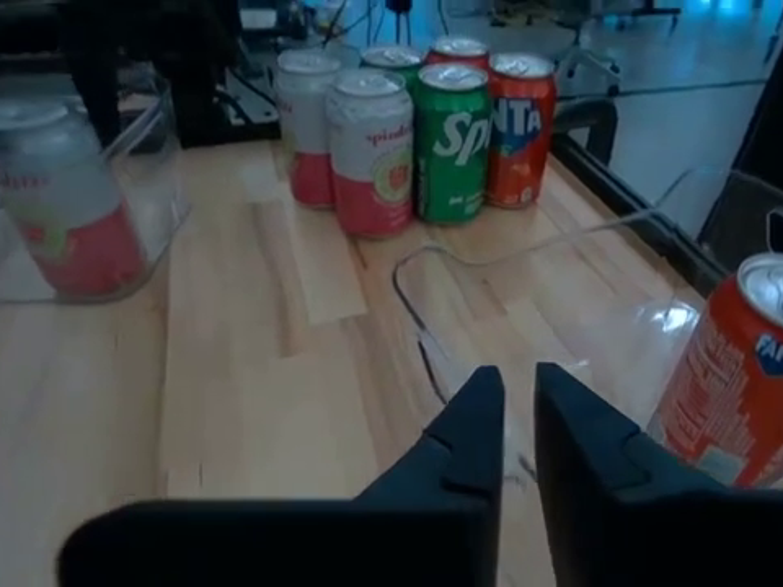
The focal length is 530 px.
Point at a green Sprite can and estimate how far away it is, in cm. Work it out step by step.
Position in the image: (454, 100)
Edges: (452, 64), (452, 222)
Span in the image = 222 - 64 = 158 px
Physical span ≈ 12.6 cm
Distance = focal length * physical span / span in the image = 530 * 12.6 / 158 = 42.3 cm
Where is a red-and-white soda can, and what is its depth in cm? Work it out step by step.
Position in the image: (59, 193)
Edges: (18, 100), (103, 296)
Span in the image = sqrt((103 - 18)^2 + (296 - 100)^2) = 214 px
Physical span ≈ 13.2 cm
Distance = focal length * physical span / span in the image = 530 * 13.2 / 214 = 32.7 cm
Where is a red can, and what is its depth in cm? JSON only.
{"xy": [777, 357], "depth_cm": 20.9}
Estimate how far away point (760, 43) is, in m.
4.123
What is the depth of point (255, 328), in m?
0.364
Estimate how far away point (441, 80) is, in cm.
40.0
